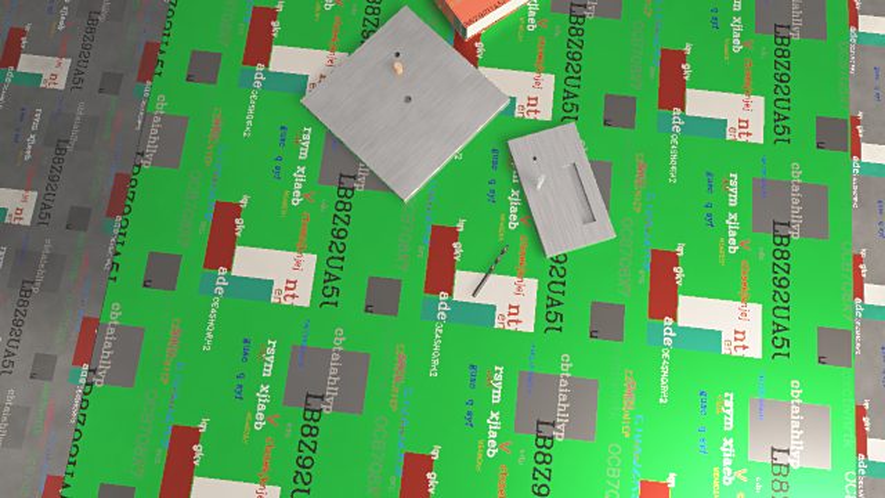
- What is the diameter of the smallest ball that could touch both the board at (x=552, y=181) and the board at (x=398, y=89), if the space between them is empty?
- 28 millimeters
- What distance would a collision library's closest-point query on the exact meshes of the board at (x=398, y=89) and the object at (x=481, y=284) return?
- 99 millimeters
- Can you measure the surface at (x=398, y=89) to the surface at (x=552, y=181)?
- 179 millimeters
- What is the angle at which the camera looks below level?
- 78°
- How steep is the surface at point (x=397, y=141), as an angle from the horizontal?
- 0°
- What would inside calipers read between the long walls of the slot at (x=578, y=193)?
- 13 millimeters
